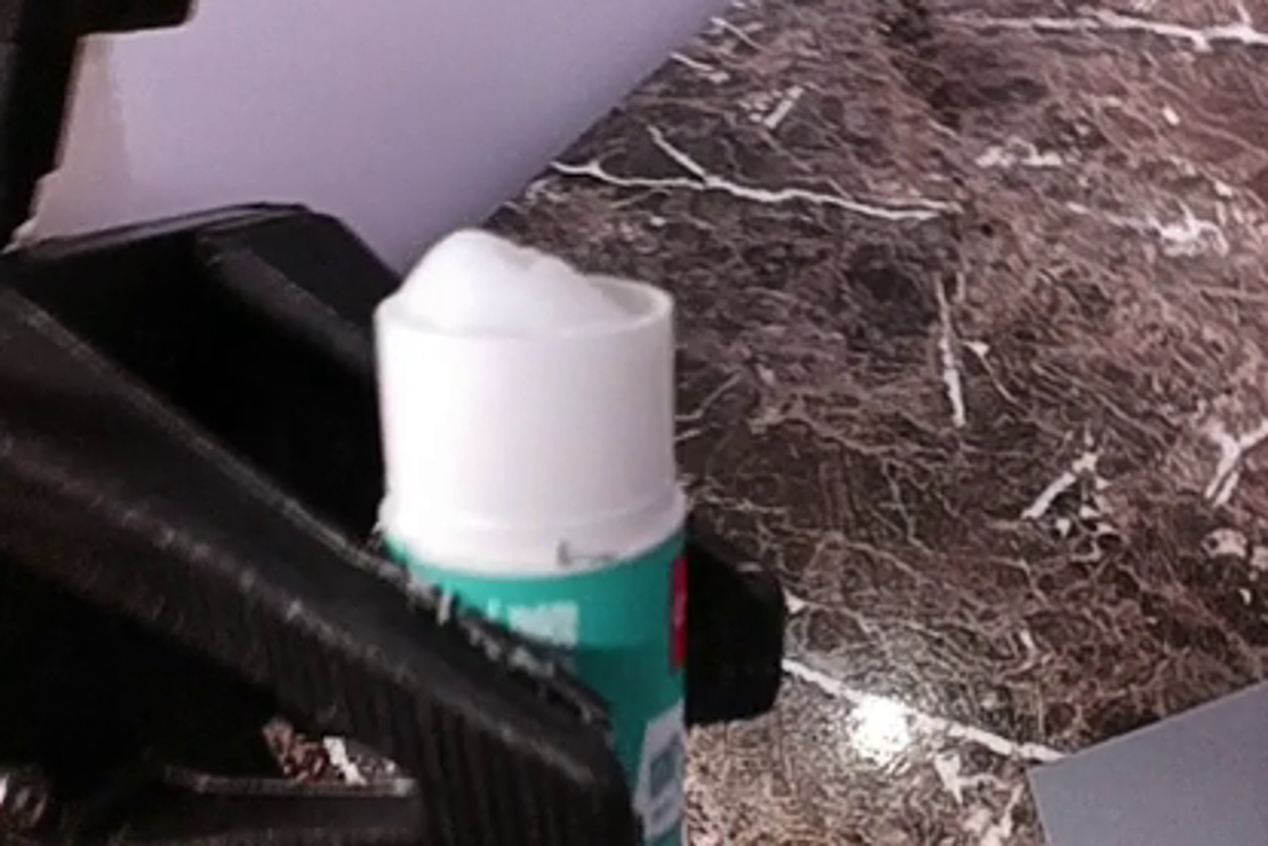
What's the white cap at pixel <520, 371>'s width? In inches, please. 0.8 inches
